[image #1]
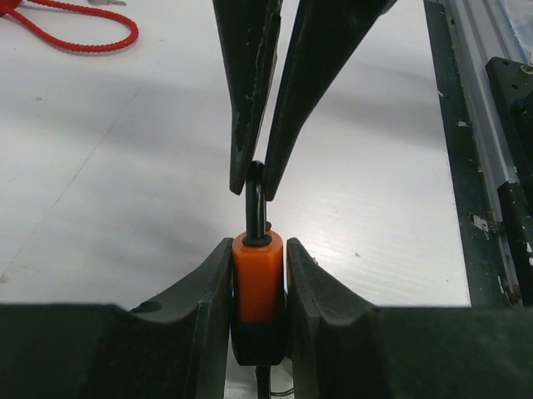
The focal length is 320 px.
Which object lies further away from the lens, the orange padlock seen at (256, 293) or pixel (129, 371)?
The orange padlock seen at (256, 293).
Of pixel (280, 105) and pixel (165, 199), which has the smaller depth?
Pixel (280, 105).
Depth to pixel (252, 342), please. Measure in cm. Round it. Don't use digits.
Eleven centimetres.
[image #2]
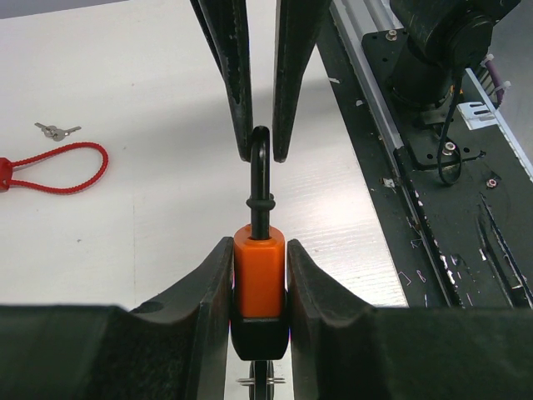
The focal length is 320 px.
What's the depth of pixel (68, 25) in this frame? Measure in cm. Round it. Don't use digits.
Forty-five centimetres.
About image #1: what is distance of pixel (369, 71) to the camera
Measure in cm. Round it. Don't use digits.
Thirty centimetres.
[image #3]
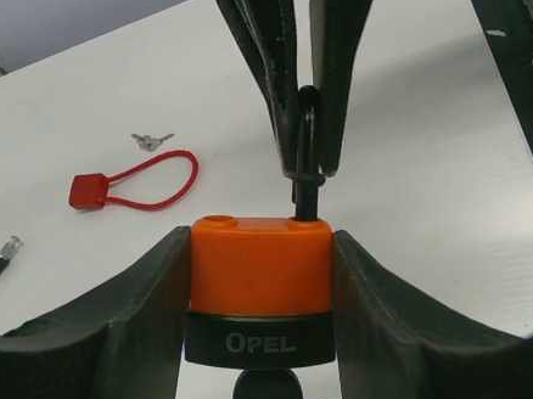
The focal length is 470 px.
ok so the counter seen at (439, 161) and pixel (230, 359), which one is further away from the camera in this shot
The counter seen at (439, 161).
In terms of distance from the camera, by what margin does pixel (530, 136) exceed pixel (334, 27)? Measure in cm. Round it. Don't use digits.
Twenty-two centimetres.
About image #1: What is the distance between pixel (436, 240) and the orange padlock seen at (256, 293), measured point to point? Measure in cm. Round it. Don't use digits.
Fourteen centimetres.
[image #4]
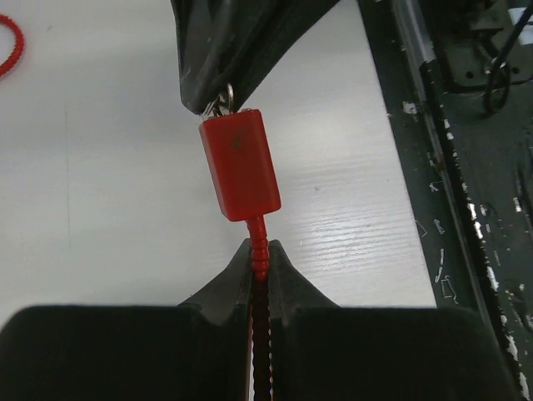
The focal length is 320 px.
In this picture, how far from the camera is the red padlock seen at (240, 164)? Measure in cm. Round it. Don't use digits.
Nine centimetres.
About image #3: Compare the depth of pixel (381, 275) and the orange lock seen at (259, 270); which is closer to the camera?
Pixel (381, 275).
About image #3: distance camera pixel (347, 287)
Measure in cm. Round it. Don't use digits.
Eleven centimetres.
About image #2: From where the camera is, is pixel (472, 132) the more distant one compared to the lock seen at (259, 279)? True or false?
True.
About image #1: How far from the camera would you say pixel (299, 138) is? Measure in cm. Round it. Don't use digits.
Twenty-three centimetres.
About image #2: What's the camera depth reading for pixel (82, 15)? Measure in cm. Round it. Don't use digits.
Forty-six centimetres.
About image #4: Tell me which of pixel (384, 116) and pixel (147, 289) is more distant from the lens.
Pixel (384, 116).
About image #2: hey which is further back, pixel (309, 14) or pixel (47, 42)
Pixel (47, 42).
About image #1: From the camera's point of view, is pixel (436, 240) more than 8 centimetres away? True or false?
True.
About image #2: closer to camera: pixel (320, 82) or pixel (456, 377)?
Pixel (456, 377).
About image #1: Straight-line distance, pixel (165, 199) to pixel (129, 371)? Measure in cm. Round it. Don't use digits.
Sixteen centimetres.
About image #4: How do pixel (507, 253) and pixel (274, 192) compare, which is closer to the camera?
Pixel (274, 192).
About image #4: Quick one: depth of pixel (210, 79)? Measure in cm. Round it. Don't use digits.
Ten centimetres.
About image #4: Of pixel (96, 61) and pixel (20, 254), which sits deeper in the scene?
Pixel (96, 61).
